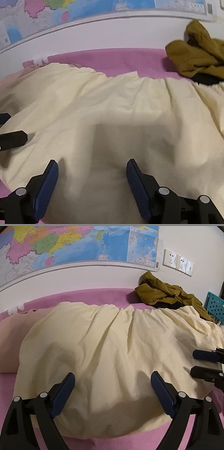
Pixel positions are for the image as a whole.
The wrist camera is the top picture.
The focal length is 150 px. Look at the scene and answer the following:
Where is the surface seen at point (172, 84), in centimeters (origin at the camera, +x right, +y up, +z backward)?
(8.6, 4.1, -19.3)

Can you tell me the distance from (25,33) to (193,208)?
70.5 cm

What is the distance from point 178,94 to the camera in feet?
0.552

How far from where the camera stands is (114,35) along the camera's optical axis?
0.372 meters

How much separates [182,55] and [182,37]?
0.066m

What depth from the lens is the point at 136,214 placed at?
0.266ft

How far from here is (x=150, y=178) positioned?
0.281ft

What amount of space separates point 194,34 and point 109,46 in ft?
0.768

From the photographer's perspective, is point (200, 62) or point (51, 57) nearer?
point (200, 62)

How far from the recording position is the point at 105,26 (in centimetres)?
36.9

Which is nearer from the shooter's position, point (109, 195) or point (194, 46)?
point (109, 195)

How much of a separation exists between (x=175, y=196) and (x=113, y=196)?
0.048 metres

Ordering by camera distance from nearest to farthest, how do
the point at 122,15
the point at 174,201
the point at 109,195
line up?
the point at 174,201
the point at 109,195
the point at 122,15

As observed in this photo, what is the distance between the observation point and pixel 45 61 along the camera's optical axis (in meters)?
0.502

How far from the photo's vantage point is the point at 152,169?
0.108 metres

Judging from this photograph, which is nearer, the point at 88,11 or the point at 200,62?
the point at 200,62

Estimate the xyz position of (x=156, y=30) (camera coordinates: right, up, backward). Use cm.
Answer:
(11.8, 20.7, -32.3)

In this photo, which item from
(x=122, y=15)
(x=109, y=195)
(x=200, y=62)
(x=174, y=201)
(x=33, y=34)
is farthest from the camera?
(x=33, y=34)

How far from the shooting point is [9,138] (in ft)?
0.409

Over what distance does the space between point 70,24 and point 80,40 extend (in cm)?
6.8

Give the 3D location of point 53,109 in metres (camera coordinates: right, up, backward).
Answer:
(-0.082, 0.005, -0.197)

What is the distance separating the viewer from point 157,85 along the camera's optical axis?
0.646ft

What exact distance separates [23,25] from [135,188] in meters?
0.689
